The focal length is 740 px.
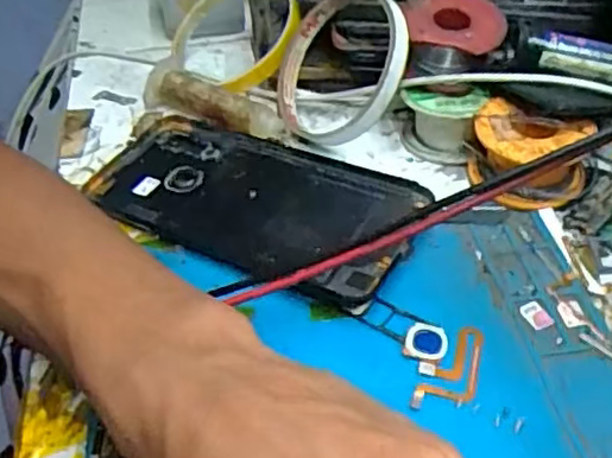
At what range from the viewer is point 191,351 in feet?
0.695

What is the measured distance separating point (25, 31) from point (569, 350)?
58.36 inches

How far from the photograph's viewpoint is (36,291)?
25.7cm

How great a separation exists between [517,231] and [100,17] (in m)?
0.366

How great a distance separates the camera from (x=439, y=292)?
307mm

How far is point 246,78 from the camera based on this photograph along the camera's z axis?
423 millimetres

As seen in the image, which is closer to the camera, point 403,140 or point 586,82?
point 586,82

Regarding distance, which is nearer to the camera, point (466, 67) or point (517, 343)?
point (517, 343)

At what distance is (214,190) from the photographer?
36.2 cm

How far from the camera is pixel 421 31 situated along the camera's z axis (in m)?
0.371

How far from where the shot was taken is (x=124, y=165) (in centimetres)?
38.0

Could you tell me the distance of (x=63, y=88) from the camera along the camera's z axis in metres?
0.679

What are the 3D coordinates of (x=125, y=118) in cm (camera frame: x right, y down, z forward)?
(-10.5, -6.4, 42.4)

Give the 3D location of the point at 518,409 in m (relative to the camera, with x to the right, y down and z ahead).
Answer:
(0.075, 0.064, 0.261)

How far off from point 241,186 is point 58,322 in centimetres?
14.0

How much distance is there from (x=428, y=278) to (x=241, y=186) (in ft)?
0.343

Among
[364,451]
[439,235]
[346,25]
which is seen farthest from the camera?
[346,25]

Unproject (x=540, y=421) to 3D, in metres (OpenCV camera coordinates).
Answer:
(0.082, 0.067, 0.258)

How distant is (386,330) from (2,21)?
145.5 centimetres

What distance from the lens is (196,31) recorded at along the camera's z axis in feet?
1.646

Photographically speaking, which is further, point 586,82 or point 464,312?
point 586,82

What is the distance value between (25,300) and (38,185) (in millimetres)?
67

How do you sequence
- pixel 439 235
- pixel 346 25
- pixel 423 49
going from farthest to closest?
1. pixel 346 25
2. pixel 423 49
3. pixel 439 235
